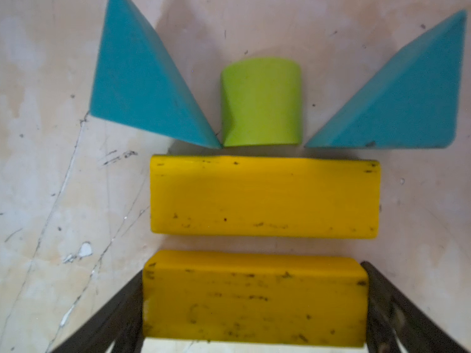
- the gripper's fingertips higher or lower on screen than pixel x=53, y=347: higher
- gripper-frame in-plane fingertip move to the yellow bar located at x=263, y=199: 0.6 cm to the right, 3.9 cm up
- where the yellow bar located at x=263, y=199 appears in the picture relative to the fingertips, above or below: above
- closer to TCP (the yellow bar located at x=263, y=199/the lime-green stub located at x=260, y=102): yellow bar
